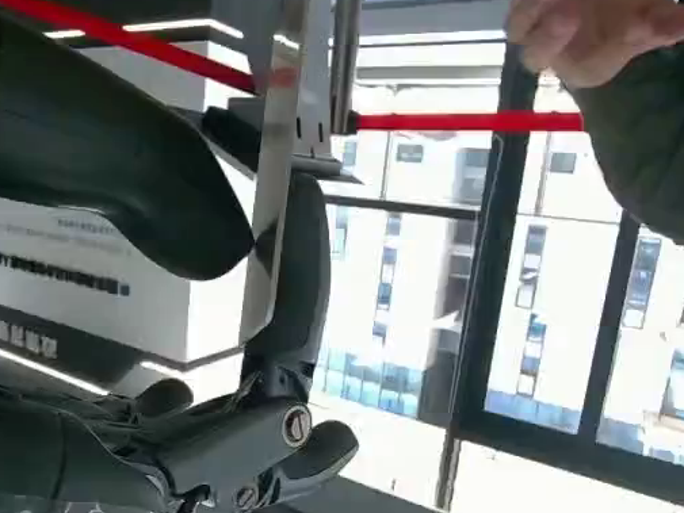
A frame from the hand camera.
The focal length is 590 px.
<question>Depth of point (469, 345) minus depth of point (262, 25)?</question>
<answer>2.21 m</answer>
